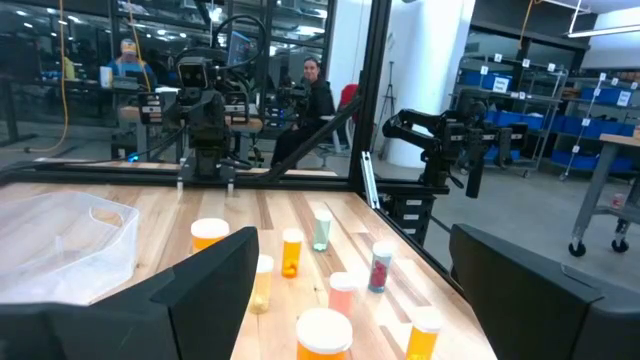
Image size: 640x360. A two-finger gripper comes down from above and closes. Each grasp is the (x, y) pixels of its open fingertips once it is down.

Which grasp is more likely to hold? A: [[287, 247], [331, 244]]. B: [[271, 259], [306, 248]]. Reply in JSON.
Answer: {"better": "B", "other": "finger_hits_object"}

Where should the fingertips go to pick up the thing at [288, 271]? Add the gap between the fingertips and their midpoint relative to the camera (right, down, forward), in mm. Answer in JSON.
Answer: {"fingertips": [[276, 257], [305, 251]], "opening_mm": 45, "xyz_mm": [-43, 96, 436]}

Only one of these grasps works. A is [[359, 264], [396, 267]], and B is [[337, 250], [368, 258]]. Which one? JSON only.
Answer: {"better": "A", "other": "finger_hits_object"}

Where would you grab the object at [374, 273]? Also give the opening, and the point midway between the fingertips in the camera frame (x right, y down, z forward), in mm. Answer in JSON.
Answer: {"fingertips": [[361, 264], [396, 273]], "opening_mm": 46, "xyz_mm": [74, 114, 430]}

